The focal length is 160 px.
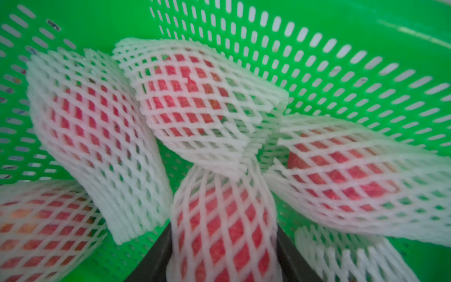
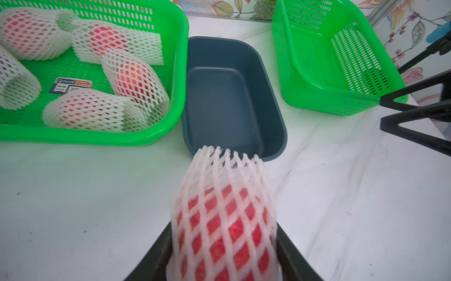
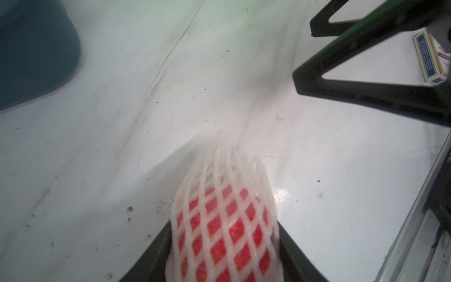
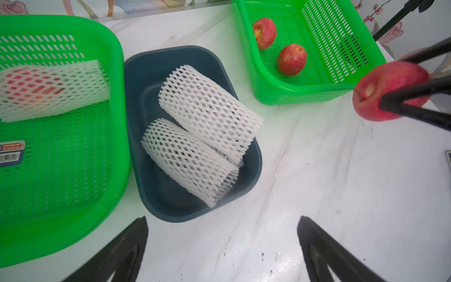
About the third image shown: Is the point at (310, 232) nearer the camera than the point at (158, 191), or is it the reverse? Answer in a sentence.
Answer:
From the camera's viewpoint, the closer of the point at (310, 232) and the point at (158, 191) is the point at (158, 191).
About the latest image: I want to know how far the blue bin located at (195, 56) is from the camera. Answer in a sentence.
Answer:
The camera depth at the blue bin located at (195, 56) is 27.7 cm.
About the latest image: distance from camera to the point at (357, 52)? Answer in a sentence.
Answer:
From where the picture was taken, the point at (357, 52) is about 31.9 cm away.
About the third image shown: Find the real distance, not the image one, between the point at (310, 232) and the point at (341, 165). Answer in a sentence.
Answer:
The vector from the point at (310, 232) to the point at (341, 165) has a length of 7.9 cm.
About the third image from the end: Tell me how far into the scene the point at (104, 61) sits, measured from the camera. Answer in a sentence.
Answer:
The camera's distance to the point at (104, 61) comes out to 24.9 cm.
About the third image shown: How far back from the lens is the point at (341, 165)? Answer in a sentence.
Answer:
The camera is separated from the point at (341, 165) by 17.8 cm.
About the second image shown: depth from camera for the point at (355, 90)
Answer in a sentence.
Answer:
The camera is separated from the point at (355, 90) by 39.7 cm.
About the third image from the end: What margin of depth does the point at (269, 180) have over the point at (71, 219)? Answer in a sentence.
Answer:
Subtracting the depth of the point at (71, 219) from that of the point at (269, 180) gives 8.0 cm.
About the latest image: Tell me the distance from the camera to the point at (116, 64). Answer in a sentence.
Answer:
From the lens, the point at (116, 64) is about 19.8 cm away.
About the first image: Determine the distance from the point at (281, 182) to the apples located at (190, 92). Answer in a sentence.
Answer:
distance from the point at (281, 182) to the apples located at (190, 92) is roughly 7.5 cm
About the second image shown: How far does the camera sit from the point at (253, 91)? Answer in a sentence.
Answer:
The estimated depth of the point at (253, 91) from the camera is 33.5 cm.
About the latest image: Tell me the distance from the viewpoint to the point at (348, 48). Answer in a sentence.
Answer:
In camera coordinates, the point at (348, 48) has a depth of 33.3 cm.
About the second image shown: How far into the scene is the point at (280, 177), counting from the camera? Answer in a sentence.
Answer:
The point at (280, 177) lies at roughly 28.9 cm from the camera.
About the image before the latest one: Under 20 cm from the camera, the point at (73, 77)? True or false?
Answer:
True.
